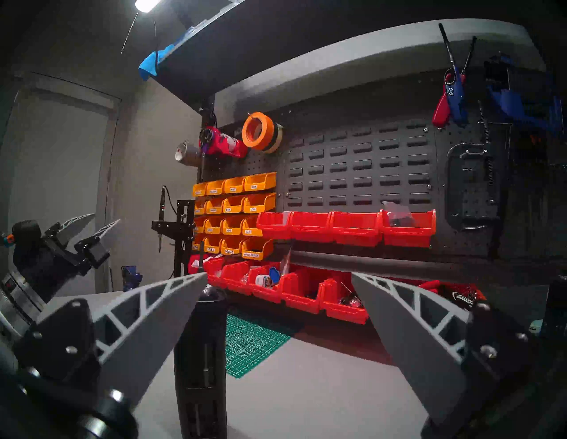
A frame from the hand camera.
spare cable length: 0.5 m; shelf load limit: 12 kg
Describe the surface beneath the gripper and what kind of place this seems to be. The surface is a pale, smooth tabletop with a green gridded mat on it, in what looks like a workshop.
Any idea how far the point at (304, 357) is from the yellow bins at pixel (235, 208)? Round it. roughly 51 centimetres
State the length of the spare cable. The spare cable is 0.5 m long.
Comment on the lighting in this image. The lighting is dim and uneven, with a bright lamp at the top left and dark areas around the edges.
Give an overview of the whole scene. A gripper with pale, lattice-patterned fingers reaches over a light work surface in front of a dark wall panel. Rows of orange and red storage bins hang on the panel, along with rolls of tape and some tools. Another gripper is visible at the left, near a grey door.
